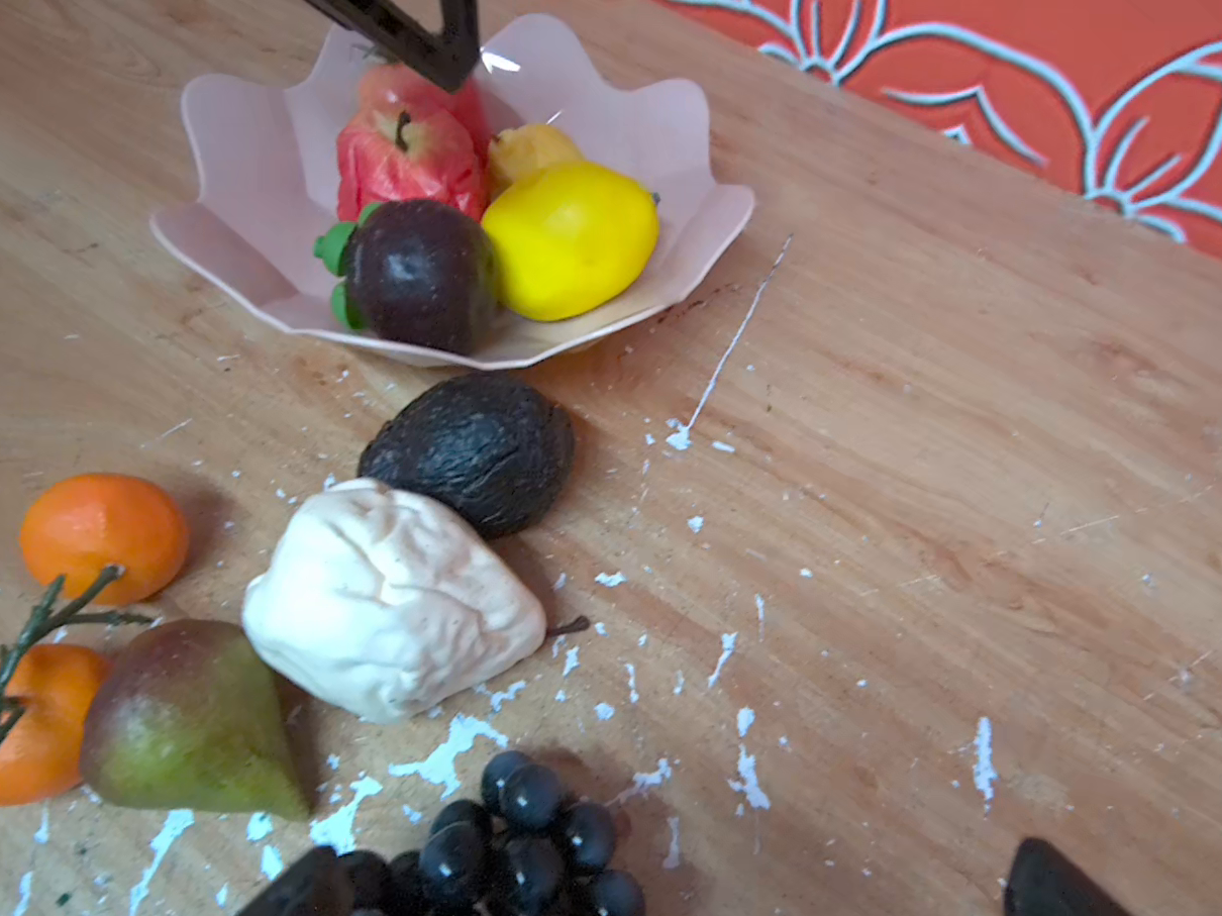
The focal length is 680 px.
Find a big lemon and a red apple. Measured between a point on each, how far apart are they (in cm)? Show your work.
Big lemon: at (571, 226), depth ≈ 29.5 cm
Red apple: at (402, 150), depth ≈ 29.8 cm
Difference in the image plane ≈ 8.1 cm
Depth difference = 29.8 - 29.5 = 0.3 cm
Total distance = √(difference in the image plane² + depth difference²) = √(8.1² + 0.3²) = 8.1 cm
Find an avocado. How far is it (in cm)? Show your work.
Pixel: (476, 445)
Opposite edges: (403, 409), (560, 489)
Size in pixels = √((560 - 403)² + (489 - 409)²) = 176 px
Real size ≈ 6.3 cm
Depth = focal length × real size / size in pixels = 680 × 6.3 / 176 = 24.3 cm
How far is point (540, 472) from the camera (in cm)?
24.9
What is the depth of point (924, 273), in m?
0.42
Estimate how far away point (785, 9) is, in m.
0.53
